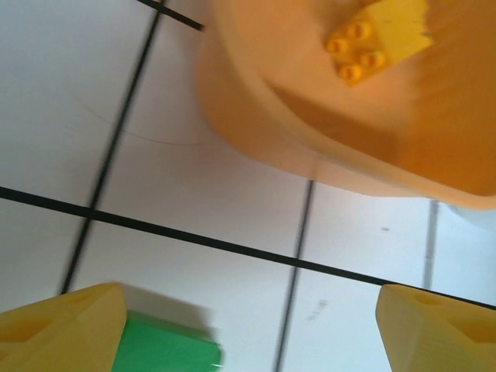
Say how far the tool tip is from the green lego brick seen at (167,349). I need it in millimetres. Format: JSON
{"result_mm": 51}

